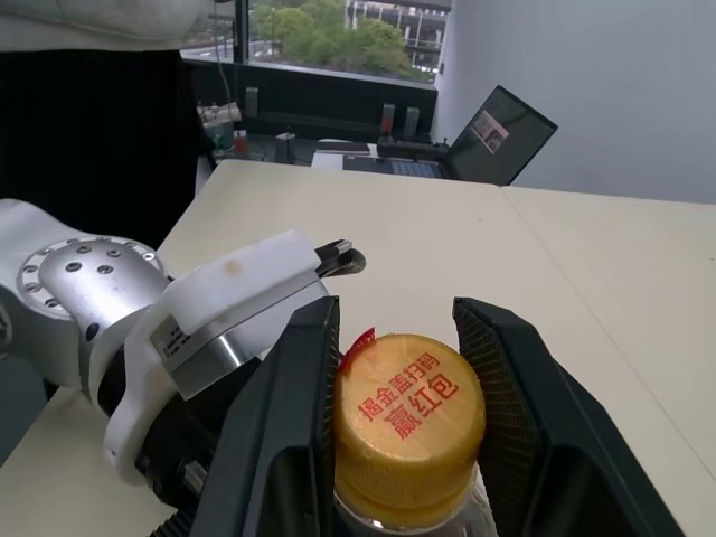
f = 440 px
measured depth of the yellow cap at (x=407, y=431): 74 millimeters
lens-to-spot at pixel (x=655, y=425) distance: 296 millimeters
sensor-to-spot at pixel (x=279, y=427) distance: 61 millimeters
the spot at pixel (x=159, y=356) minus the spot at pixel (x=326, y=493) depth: 60 millimeters
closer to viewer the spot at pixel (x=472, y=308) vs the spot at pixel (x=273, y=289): The spot at pixel (x=472, y=308)
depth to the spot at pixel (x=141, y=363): 134 millimeters
